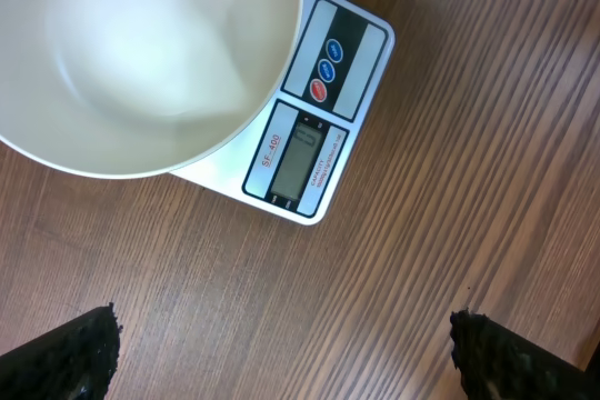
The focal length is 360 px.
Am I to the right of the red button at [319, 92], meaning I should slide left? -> no
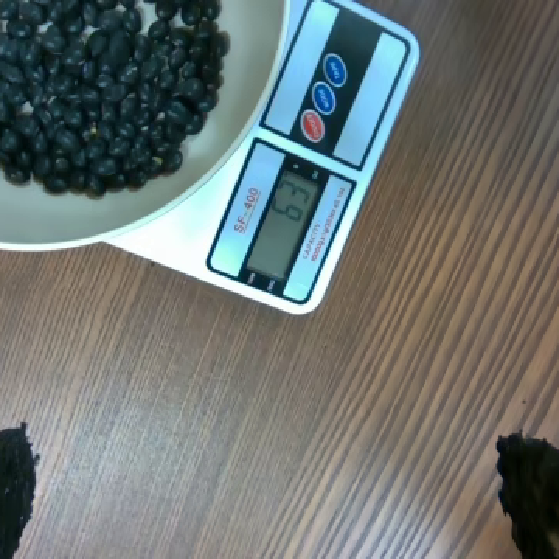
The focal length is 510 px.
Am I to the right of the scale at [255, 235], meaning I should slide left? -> yes
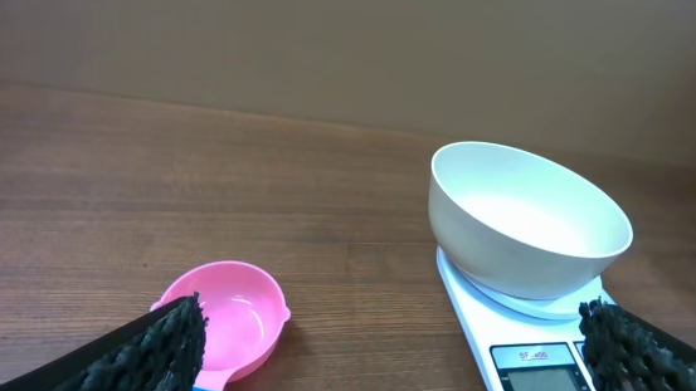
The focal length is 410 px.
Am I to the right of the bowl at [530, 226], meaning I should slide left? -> no
